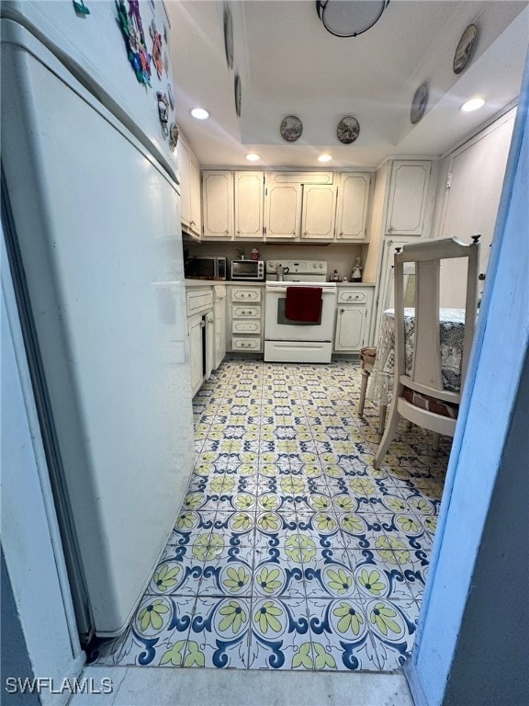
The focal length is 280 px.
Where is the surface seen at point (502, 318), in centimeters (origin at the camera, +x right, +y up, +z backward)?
(35, 5, -40)

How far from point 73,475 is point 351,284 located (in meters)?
2.96

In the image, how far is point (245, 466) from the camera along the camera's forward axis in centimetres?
139

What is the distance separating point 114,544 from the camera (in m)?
0.62

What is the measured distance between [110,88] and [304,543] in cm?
136

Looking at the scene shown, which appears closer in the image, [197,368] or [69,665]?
[69,665]

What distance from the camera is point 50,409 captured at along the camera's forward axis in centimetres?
51

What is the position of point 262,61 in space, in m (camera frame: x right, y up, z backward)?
(-0.02, 2.26, -2.15)

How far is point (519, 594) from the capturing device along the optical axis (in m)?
0.45

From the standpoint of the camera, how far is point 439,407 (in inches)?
44.0

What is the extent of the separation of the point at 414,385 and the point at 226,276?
9.05 feet

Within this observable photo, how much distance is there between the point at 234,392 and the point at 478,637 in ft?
6.36

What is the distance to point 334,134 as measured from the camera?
2.66 m

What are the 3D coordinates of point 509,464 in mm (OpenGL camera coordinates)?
(347, -158, -393)

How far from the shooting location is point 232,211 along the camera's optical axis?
3199 mm

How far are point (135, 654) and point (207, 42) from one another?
243 centimetres

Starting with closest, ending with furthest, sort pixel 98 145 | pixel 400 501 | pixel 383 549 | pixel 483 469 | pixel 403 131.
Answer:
pixel 483 469
pixel 98 145
pixel 383 549
pixel 400 501
pixel 403 131

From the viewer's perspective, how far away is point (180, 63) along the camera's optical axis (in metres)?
1.56

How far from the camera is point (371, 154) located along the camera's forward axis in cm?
277

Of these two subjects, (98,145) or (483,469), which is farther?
(98,145)

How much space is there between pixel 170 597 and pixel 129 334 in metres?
0.78

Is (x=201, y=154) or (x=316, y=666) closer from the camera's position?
(x=316, y=666)

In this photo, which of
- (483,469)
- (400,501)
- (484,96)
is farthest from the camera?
(484,96)
